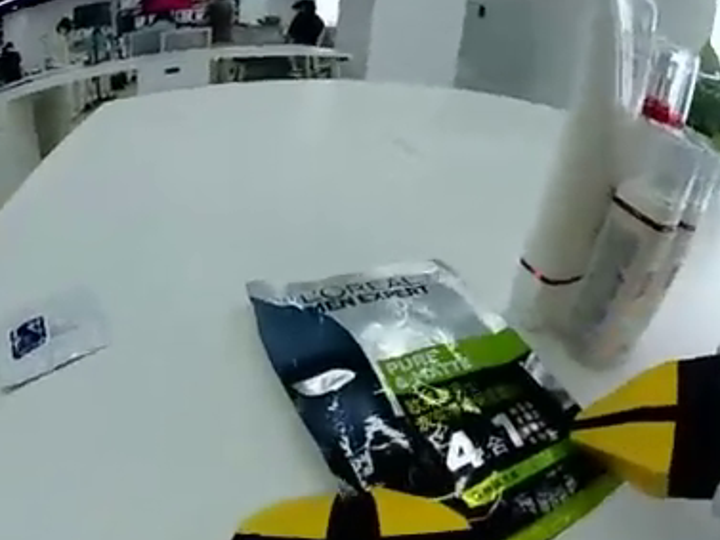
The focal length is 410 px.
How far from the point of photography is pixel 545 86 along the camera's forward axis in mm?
2795

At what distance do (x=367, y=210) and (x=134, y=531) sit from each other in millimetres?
240

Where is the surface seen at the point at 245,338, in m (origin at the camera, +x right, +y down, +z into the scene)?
(-0.047, 0.028, 0.160)

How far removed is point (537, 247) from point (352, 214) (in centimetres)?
12.4

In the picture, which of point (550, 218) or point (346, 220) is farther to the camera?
point (346, 220)

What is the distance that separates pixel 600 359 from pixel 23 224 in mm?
331

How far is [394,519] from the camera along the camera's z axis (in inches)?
3.30

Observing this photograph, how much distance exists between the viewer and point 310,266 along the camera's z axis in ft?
0.70

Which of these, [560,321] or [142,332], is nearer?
[142,332]

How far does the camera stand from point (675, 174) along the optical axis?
142mm

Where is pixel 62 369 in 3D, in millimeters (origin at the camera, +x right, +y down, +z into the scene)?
(-110, 34, 116)

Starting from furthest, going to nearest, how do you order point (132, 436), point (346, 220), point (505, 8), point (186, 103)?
point (505, 8) > point (186, 103) > point (346, 220) > point (132, 436)

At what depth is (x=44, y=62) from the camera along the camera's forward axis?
4.951 feet

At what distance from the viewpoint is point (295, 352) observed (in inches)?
5.90

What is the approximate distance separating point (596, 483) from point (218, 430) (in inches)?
5.94

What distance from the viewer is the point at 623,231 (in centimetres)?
16.4

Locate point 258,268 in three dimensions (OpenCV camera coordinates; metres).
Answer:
(-0.050, -0.001, 0.197)

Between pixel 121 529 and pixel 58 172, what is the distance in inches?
9.08

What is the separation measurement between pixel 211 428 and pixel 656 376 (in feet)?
0.59

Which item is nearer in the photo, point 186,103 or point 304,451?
point 304,451

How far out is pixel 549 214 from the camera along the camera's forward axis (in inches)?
7.72

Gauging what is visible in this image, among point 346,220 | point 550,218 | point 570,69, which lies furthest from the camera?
point 570,69

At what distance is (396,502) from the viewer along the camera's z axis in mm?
92
